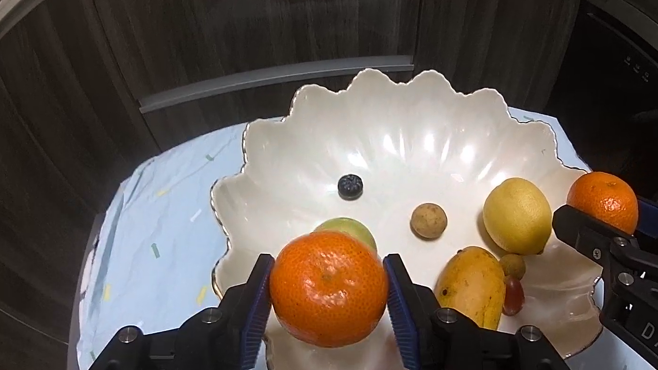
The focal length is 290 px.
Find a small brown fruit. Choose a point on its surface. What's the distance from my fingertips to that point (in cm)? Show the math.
Where the fingertips would meet: pixel (328, 263), depth ≈ 13.1 cm
Small brown fruit: pixel (428, 220), depth ≈ 20.2 cm
Forward = object depth - fingertip depth = 20.2 - 13.1 = 7.1 cm
Right of the fingertips ≈ 7.3 cm
Down from the fingertips ≈ -1.1 cm
Straight-line distance = sqrt(forward^2 + right^2 + down^2) = sqrt(7.1^2 + 7.3^2 + (-1.1)^2) = 10.2 cm
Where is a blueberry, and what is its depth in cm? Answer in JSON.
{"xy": [349, 186], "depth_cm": 23.6}
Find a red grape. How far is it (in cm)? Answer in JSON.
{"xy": [512, 294], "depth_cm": 16.0}
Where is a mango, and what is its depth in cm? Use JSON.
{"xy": [470, 286], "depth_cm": 15.5}
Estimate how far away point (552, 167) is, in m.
0.20
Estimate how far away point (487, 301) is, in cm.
14.8
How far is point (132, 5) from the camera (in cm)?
34.1
